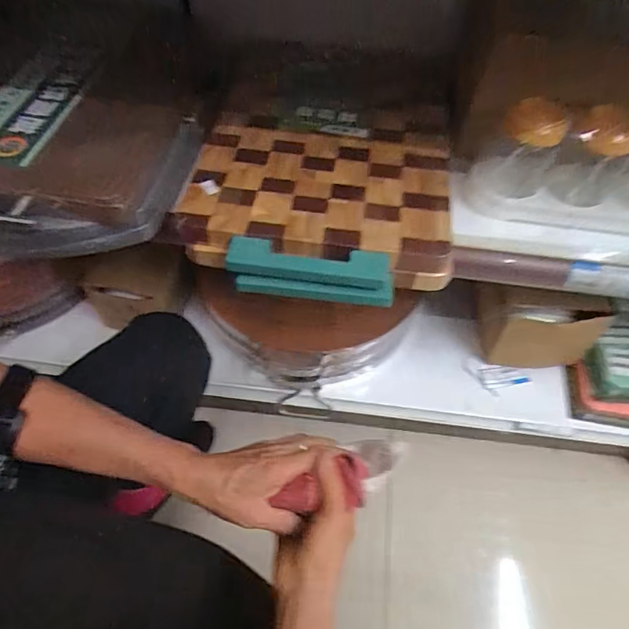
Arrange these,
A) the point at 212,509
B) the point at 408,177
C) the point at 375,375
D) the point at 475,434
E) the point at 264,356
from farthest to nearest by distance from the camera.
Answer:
1. the point at 475,434
2. the point at 375,375
3. the point at 264,356
4. the point at 408,177
5. the point at 212,509

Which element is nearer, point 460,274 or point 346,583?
point 460,274

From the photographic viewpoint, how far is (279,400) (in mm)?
760

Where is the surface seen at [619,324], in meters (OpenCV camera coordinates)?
(0.521, 0.017, 0.770)

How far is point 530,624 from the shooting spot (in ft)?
2.488

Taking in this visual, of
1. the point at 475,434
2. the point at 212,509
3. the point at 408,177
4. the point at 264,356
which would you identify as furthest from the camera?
the point at 475,434

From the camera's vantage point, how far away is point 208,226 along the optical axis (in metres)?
0.465

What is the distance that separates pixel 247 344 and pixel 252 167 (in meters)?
0.284

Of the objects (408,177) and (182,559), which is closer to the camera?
(182,559)

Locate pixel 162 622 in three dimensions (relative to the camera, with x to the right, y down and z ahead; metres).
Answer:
(-0.126, 0.256, 0.387)

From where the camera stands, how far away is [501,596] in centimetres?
76.3

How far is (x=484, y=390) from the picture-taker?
75.7 centimetres

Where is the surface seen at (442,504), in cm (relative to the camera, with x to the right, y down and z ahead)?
(22.3, 33.1, 79.4)

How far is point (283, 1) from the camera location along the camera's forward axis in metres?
0.381

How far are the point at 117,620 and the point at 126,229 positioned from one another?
350 millimetres

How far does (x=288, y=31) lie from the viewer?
43.3 centimetres

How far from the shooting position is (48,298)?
0.760m

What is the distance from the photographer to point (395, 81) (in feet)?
1.654

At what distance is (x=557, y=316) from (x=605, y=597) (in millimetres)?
512

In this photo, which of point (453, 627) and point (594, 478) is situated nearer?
point (453, 627)

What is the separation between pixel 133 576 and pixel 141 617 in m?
0.035

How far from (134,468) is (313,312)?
0.374 m

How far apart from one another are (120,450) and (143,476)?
0.030 meters
